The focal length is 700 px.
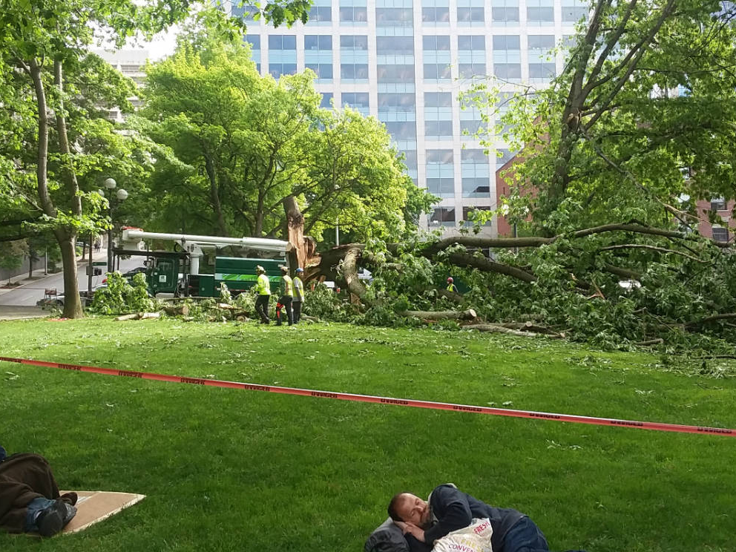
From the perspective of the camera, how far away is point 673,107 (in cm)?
1923

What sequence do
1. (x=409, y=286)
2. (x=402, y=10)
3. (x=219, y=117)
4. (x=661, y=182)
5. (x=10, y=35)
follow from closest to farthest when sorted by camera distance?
(x=10, y=35) < (x=409, y=286) < (x=661, y=182) < (x=219, y=117) < (x=402, y=10)

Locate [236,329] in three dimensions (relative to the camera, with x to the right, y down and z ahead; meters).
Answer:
(-2.94, 1.18, 15.59)

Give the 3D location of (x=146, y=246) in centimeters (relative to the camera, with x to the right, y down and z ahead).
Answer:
(-912, -121, 2857)

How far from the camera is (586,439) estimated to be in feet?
20.0

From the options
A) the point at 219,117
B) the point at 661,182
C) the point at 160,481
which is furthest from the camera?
the point at 219,117

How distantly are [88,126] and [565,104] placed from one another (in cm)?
1368

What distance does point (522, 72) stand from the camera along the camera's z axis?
66.4 meters

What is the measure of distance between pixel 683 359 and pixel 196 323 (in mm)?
11457

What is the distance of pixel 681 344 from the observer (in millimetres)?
12432

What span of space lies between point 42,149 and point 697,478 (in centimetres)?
1806

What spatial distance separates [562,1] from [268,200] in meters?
43.6

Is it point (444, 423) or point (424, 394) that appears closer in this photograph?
point (444, 423)

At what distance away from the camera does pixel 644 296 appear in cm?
1356

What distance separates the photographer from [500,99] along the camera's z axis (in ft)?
86.2

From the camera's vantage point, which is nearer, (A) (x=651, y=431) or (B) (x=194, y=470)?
(B) (x=194, y=470)

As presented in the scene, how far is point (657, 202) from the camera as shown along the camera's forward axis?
14.9 m

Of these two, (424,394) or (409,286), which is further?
(409,286)

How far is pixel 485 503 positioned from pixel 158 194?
31455mm

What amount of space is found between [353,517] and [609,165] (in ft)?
50.8

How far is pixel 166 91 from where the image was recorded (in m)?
32.9

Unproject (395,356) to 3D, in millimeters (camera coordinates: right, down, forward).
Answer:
(402, 1218, 10712)

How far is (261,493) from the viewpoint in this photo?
479cm
